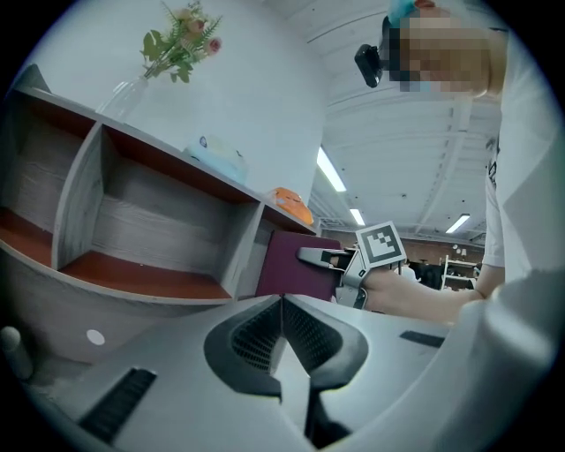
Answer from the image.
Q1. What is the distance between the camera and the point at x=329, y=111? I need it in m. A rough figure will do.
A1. around 1.35m

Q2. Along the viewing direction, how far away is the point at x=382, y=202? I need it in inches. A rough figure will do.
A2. around 117in

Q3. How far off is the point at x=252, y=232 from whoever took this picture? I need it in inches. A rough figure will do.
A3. around 10in

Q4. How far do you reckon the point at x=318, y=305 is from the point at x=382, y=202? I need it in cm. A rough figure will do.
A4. around 391cm

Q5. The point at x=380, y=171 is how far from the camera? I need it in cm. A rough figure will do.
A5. around 205cm

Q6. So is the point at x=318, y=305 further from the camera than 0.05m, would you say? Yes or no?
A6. yes

